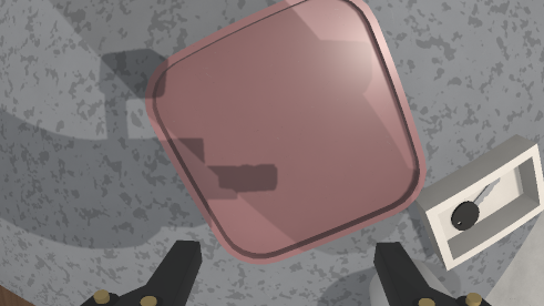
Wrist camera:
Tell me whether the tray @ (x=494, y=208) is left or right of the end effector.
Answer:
Right.
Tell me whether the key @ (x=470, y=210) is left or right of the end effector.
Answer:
Right.
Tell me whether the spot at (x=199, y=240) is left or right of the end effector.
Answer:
Left.
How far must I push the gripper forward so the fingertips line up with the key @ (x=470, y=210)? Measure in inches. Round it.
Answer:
5 in.
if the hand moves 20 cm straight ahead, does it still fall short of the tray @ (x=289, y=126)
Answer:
No.
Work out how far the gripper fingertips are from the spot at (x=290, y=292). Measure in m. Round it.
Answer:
0.19 m.
